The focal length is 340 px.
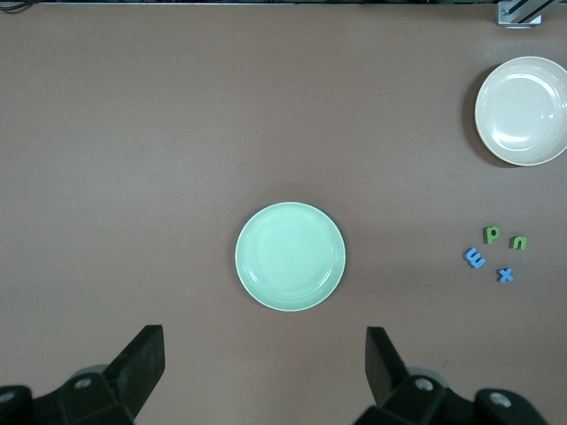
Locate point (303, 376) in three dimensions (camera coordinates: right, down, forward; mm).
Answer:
(33, 311, 661)

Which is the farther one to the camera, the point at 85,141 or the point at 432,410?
the point at 85,141

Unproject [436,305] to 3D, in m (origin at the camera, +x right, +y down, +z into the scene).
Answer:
(0.291, 0.174, 0.662)

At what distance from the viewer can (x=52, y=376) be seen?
64.9cm

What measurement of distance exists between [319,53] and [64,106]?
0.483m

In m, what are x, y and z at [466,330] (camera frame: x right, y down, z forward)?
(0.352, 0.224, 0.666)

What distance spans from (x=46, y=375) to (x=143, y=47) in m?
0.647

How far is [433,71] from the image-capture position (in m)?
0.645

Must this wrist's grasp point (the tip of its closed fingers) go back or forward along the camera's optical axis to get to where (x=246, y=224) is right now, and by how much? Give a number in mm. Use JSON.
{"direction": "forward", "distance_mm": 454}

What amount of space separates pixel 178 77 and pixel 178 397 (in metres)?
0.609

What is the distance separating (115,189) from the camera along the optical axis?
0.638 metres

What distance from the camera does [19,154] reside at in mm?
630

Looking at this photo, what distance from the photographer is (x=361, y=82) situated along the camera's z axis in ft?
2.108

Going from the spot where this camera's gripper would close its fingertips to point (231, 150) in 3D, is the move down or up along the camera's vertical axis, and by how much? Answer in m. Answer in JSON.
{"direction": "up", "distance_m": 0.184}

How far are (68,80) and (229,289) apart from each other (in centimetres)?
48.9

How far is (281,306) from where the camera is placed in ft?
2.081

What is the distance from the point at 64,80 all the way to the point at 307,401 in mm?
761

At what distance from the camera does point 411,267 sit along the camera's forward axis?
0.658 meters

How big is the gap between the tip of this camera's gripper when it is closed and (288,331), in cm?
51.8

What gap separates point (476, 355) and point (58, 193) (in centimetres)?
86.0

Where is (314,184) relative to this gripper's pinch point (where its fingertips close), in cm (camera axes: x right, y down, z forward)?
(6.2, -12.2, 48.2)

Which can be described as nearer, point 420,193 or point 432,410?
point 432,410

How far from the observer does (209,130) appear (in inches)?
25.12

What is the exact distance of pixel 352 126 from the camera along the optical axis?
0.645 meters
